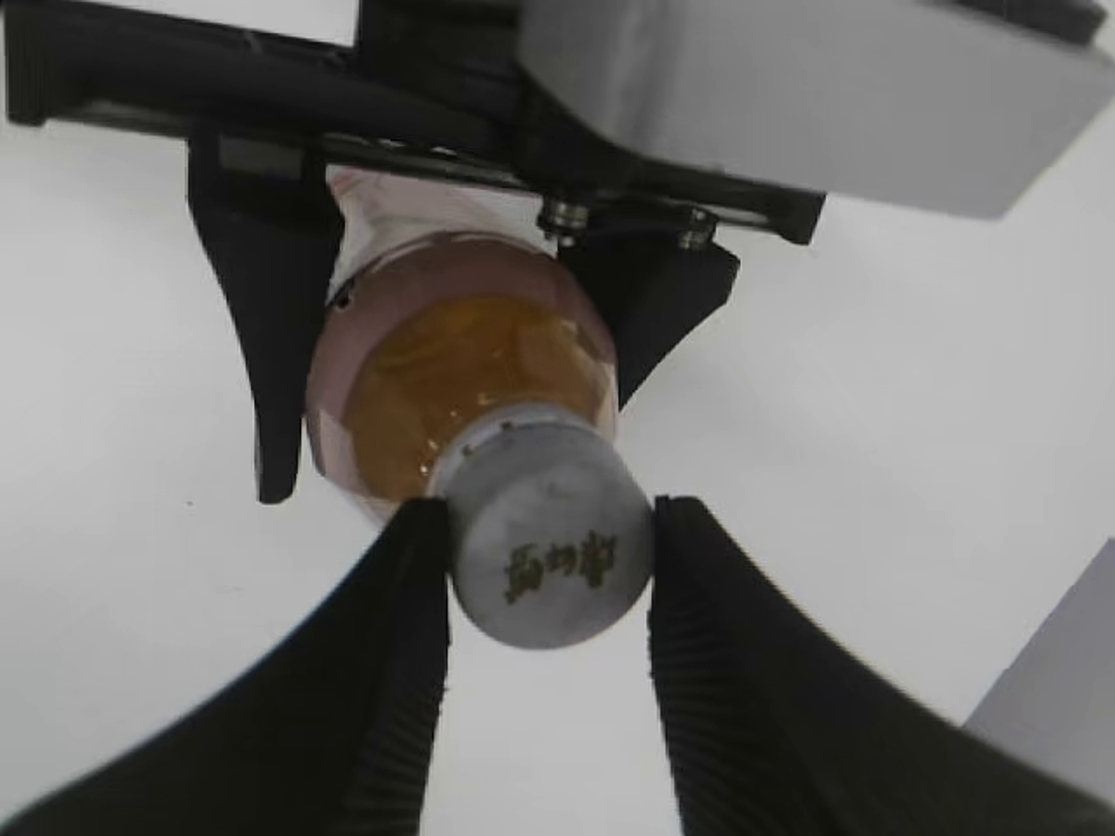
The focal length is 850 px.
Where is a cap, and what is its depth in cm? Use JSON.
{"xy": [547, 505], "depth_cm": 11.2}
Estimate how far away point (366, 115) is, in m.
0.14
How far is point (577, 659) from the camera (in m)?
0.41
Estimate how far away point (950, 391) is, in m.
0.37
